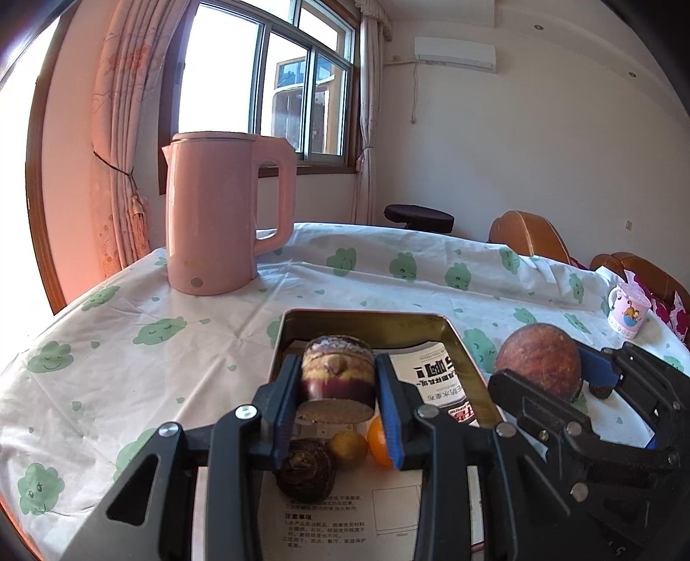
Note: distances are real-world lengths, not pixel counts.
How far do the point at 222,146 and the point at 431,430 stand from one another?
33.1cm

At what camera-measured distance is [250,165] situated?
29.6 centimetres

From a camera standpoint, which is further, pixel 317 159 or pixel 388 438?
pixel 317 159

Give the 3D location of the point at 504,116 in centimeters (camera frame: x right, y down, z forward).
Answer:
(153.0, -163.5, 162.5)

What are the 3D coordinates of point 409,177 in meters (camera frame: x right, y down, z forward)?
(0.689, -1.137, 2.295)

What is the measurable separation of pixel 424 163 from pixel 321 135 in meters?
1.015

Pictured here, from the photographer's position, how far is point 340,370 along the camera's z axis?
9.8cm

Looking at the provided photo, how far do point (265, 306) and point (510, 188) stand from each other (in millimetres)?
2526

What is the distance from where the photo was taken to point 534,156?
1.652 meters

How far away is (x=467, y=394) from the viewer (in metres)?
0.181

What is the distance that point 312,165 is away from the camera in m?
1.650

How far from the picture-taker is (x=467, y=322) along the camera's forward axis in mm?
303

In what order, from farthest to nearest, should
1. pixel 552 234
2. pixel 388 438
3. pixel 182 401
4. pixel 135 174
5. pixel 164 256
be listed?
pixel 552 234 → pixel 135 174 → pixel 164 256 → pixel 182 401 → pixel 388 438

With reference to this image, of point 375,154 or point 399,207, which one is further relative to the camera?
point 375,154

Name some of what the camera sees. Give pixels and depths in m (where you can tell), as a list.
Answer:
- dark knobbly fruit [305,471]: 0.118 m
- pink mug [628,313]
- small yellow-brown fruit [347,447]: 0.137 m
- open metal tin [457,341]: 0.204 m

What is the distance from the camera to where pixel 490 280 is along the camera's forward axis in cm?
38.5

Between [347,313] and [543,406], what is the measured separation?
177 mm

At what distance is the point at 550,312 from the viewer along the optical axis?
340 mm
